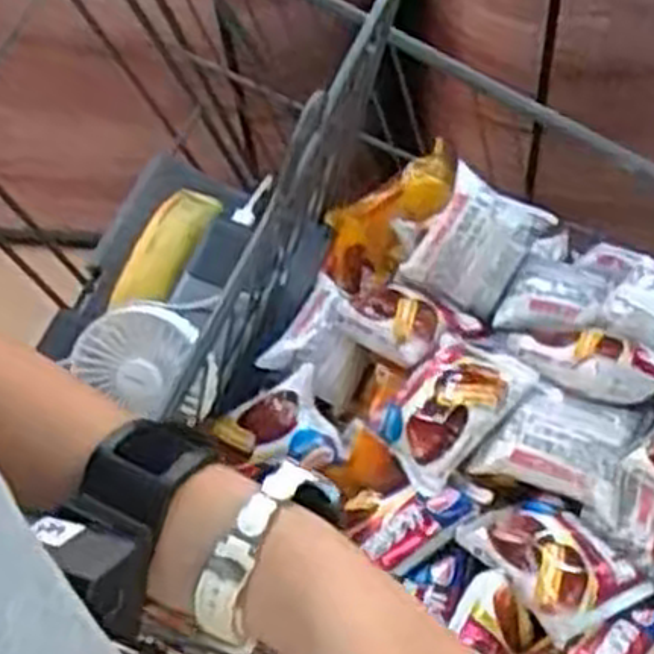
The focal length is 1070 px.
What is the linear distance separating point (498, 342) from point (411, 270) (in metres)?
0.089

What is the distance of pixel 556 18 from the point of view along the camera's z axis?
1.174 m

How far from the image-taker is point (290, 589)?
1.141 ft

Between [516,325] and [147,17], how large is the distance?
394 millimetres

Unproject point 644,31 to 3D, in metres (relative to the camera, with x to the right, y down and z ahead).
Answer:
(0.365, -0.339, 1.219)

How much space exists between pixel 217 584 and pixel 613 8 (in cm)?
99.8

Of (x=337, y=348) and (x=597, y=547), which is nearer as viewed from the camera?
(x=597, y=547)

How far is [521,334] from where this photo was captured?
2.320ft

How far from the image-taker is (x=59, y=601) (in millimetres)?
291

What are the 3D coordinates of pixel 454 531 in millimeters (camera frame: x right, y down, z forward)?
(79, 127, 648)

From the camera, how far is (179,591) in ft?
1.258

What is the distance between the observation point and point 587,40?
1221mm

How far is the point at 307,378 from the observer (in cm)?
73.2

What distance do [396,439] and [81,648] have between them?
0.394 meters

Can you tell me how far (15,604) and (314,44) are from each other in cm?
63.7

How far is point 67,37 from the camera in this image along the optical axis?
1.276 metres

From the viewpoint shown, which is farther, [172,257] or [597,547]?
[172,257]

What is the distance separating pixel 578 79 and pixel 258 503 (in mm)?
1027

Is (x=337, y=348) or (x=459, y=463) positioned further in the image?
(x=337, y=348)

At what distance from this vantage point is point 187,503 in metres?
0.384

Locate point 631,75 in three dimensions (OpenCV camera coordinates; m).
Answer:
(0.366, -0.301, 1.271)
